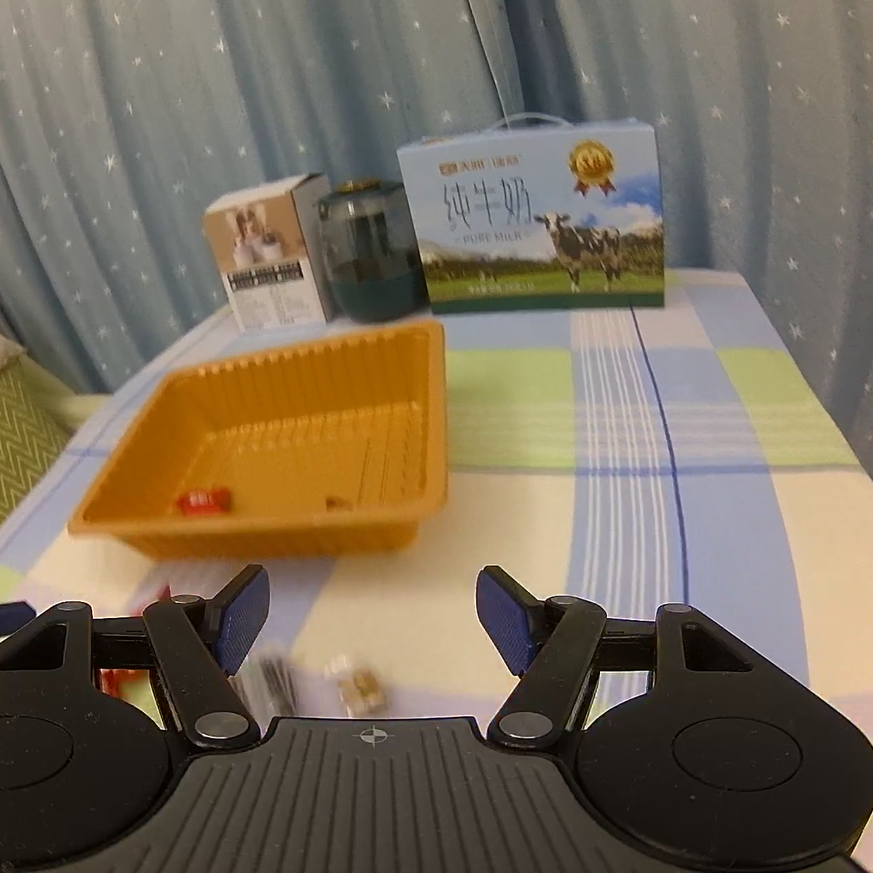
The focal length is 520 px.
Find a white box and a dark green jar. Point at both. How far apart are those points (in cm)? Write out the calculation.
White box: at (269, 256), depth: about 61.2 cm
Dark green jar: at (371, 256), depth: about 57.0 cm
Difference in the image plane: about 13.0 cm
Depth difference = 61.2 - 57.0 = 4.2 cm
Total distance = sqrt(difference in the image plane^2 + depth difference^2) = sqrt(13.0^2 + 4.2^2) = 13.7 cm
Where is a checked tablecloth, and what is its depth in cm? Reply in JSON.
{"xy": [652, 459], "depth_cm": 33.4}
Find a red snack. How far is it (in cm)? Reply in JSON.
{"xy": [204, 501], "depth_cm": 38.0}
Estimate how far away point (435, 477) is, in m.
0.285
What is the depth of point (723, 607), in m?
0.231
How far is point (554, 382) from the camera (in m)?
0.434
